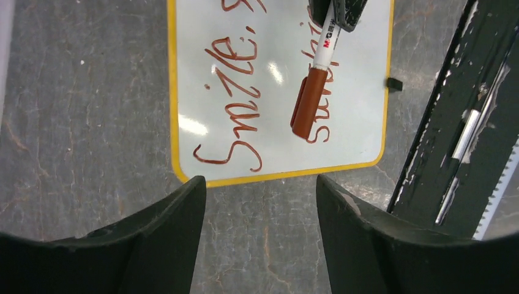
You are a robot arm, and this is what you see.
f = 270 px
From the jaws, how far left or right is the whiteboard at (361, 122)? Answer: 12.6 centimeters right.
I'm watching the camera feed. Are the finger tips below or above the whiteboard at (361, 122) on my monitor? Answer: Below.
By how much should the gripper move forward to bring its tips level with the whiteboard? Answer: 15.5 centimeters.
